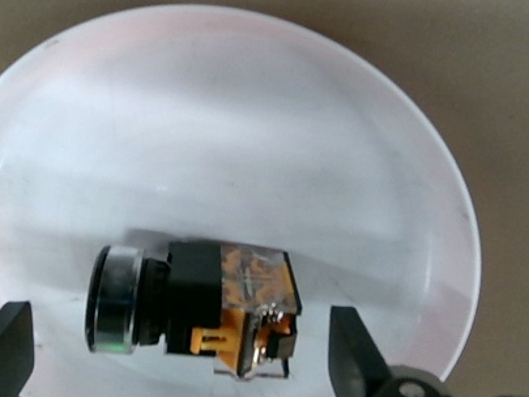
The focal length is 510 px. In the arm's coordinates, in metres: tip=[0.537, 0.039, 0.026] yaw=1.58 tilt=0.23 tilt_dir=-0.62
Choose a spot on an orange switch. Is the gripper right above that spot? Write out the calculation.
Orange switch: at (190, 306)
Where the gripper would land: (185, 318)
Error right in the image ≈ 0.002 m
Error up in the image ≈ 0.009 m
Image right, in the arm's axes = (cos(yaw), sin(yaw)) = (cos(1.58), sin(1.58)) = (-0.009, 1.000)
Image up, in the arm's axes = (-sin(yaw), cos(yaw)) = (-1.000, -0.009)
Move = error right × image right + error up × image up = 0.002 × (-0.009, 1.000) + 0.009 × (-1.000, -0.009) = (-0.009, 0.002) m
New position = tip + move = (0.537, 0.039) + (-0.009, 0.002) = (0.528, 0.041) m
Length of the move = √((-0.009)² + 0.002²) = 0.009 m
Lined up (within 0.02 m)? 0.009 < 0.02, so yes
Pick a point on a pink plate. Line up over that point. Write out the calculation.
Pink plate: at (216, 132)
Where the gripper would land: (185, 318)
Error right in the image ≈ 0.007 m
Error up in the image ≈ 0.055 m
Image right, in the arm's axes = (cos(yaw), sin(yaw)) = (cos(1.58), sin(1.58)) = (-0.009, 1.000)
Image up, in the arm's axes = (-sin(yaw), cos(yaw)) = (-1.000, -0.009)
Move = error right × image right + error up × image up = 0.007 × (-0.009, 1.000) + 0.055 × (-1.000, -0.009) = (-0.055, 0.007) m
New position = tip + move = (0.537, 0.039) + (-0.055, 0.007) = (0.482, 0.046) m
Length of the move = √((-0.055)² + 0.007²) = 0.055 m
Lined up before moving (within 0.02 m)? 0.055 ≥ 0.02, so no
